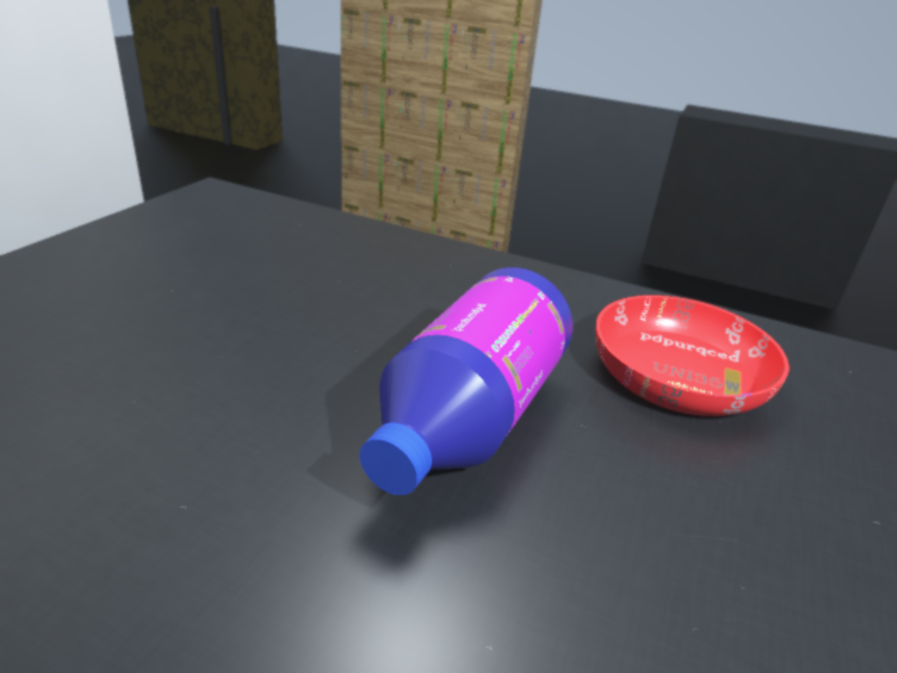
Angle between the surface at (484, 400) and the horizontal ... 59°
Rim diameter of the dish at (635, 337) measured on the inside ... 0.116 m
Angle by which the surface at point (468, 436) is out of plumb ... 9°
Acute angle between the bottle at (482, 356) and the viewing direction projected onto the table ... 24°
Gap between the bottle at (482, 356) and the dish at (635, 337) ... 0.025 m
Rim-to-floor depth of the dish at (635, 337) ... 0.022 m
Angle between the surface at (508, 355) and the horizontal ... 41°
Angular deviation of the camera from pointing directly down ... 58°
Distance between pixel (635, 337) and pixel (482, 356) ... 0.191 m
